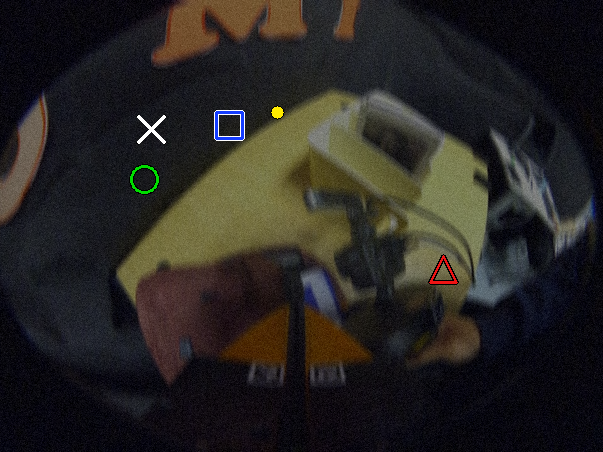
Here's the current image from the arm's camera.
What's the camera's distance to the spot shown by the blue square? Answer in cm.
46.3 cm
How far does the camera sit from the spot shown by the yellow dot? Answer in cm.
61.7 cm
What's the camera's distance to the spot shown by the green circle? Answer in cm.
34.0 cm
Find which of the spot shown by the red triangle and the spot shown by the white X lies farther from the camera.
The spot shown by the red triangle
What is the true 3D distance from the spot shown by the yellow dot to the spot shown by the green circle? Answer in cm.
51.8 cm
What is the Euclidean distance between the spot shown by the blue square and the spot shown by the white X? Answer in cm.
24.2 cm
